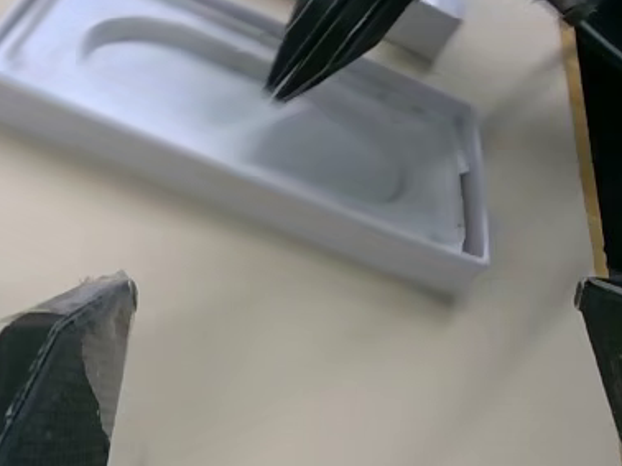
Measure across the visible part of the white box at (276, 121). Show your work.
True size ≈ 18.0 cm
Opposite edges: (5, 17), (484, 202)
Size in pixels = √((484 - 5)² + (202 - 17)²) = 513 px
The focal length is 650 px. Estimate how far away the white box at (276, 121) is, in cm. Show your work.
Depth = focal length × true size / size in pixels = 650 × 18.0 / 513 = 22.8 cm
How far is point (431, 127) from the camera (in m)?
0.269
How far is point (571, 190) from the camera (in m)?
0.284
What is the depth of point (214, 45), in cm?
24.7
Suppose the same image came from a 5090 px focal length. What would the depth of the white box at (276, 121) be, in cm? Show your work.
Depth = focal length × true size / size in pixels = 5090 × 18.0 / 513 = 178.6 cm
